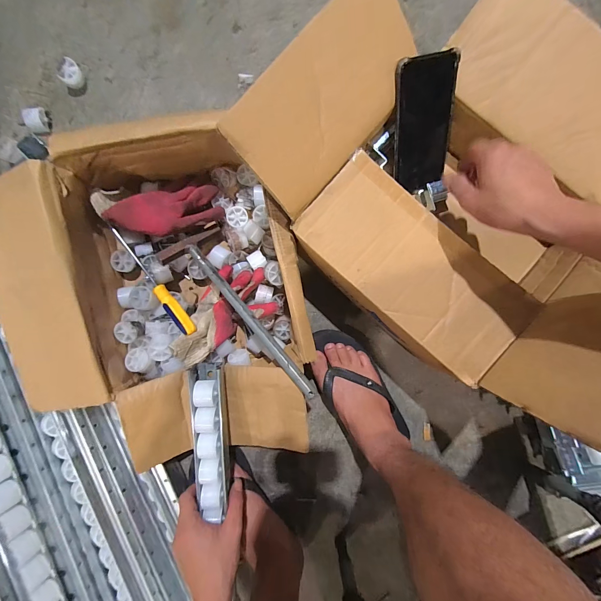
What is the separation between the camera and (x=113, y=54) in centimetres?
51.6

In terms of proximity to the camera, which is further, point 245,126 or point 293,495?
point 293,495

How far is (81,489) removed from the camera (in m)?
0.44

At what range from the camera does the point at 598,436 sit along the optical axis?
0.818ft

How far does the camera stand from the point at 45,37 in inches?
19.76

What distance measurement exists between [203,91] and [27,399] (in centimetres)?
55.4

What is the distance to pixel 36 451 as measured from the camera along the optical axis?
42.5 cm

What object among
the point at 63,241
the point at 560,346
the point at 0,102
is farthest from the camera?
the point at 0,102

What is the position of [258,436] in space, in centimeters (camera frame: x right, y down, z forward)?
(-6.4, 20.3, 44.9)

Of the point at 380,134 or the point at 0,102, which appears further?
the point at 0,102

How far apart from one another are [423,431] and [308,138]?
0.51 m

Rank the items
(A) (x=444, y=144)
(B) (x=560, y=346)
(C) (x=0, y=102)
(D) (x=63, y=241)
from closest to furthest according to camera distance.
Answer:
(B) (x=560, y=346) < (D) (x=63, y=241) < (A) (x=444, y=144) < (C) (x=0, y=102)

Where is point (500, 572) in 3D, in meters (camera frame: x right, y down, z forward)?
(0.123, 0.167, 0.184)

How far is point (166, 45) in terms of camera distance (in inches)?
20.45

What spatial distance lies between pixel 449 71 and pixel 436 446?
0.58 meters

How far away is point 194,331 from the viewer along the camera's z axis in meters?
0.46

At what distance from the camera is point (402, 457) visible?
1.193 ft

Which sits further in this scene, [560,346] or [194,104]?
[194,104]

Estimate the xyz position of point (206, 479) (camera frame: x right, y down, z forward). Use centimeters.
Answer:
(-12.8, 24.3, 40.7)

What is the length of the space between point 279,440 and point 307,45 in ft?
1.66

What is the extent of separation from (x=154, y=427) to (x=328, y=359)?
275 mm

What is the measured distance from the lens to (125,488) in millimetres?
467
